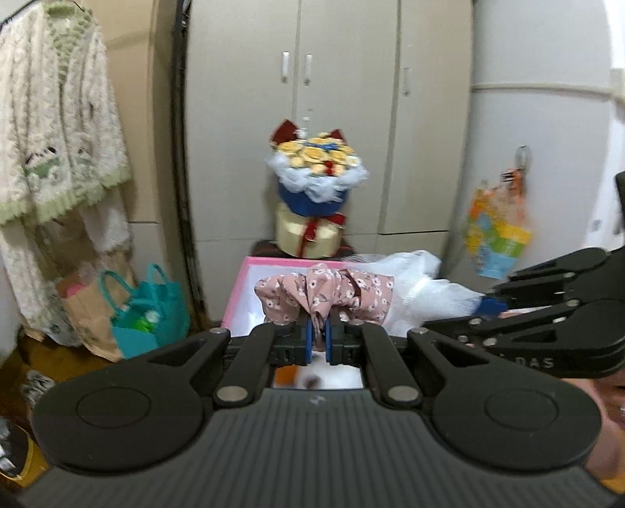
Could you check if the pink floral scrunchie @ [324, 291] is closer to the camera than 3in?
no
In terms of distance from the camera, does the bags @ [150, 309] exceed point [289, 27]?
yes
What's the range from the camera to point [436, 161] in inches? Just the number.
41.4
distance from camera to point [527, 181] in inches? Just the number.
29.3
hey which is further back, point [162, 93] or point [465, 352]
point [162, 93]
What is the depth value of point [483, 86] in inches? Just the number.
36.0
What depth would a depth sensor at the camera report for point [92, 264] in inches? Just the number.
32.8
